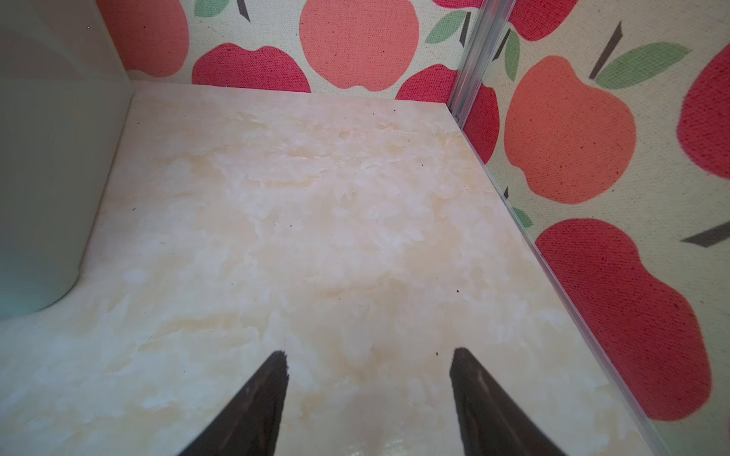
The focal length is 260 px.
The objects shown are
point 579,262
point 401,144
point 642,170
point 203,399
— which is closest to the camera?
point 203,399

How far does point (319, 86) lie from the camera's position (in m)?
0.440

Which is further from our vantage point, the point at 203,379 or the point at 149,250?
the point at 149,250

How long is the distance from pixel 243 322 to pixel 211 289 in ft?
0.128

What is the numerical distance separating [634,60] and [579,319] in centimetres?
24.6

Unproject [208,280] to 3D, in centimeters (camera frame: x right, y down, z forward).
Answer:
(-13.0, 4.8, 20.6)

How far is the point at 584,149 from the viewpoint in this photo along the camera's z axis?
28.1cm

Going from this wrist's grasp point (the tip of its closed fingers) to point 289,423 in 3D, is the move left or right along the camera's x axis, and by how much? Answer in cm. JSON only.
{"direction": "left", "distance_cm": 4.9}

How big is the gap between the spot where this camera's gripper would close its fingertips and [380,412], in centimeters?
10.4

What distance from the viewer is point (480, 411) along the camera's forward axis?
0.072 m

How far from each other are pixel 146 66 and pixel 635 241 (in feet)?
2.093

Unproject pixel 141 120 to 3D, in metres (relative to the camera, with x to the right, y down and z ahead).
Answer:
(-0.282, -0.112, 0.315)

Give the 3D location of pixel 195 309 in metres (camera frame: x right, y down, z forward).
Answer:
(-0.131, 0.065, 0.192)

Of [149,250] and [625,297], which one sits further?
[625,297]

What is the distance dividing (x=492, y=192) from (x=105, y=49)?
47.2cm

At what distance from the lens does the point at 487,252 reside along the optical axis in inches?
10.47

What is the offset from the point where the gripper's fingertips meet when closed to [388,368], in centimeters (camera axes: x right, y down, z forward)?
(1.5, 5.3, 9.2)

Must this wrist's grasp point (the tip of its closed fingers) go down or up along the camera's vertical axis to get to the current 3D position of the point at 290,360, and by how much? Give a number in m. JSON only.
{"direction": "down", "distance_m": 0.044}

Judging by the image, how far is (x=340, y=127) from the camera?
36.9cm

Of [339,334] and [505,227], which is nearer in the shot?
[339,334]

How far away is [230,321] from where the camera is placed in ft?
0.624

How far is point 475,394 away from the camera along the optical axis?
75mm

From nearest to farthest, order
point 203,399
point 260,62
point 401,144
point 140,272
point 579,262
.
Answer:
point 203,399, point 140,272, point 579,262, point 401,144, point 260,62

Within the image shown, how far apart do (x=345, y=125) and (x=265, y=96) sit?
0.440 ft

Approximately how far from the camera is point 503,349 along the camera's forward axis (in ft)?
0.678

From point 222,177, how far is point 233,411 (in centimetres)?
26.1

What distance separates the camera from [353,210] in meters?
0.276
